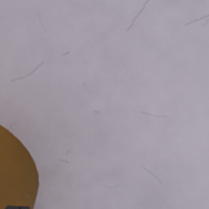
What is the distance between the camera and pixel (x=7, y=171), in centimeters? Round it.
23 cm
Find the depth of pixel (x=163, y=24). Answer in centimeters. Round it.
20 cm
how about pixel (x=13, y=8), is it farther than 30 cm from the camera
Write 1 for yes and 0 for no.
0
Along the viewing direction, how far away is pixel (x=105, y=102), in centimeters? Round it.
23 cm
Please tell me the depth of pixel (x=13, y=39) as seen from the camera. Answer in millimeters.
215 mm
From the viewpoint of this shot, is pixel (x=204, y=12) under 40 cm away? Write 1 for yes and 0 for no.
1
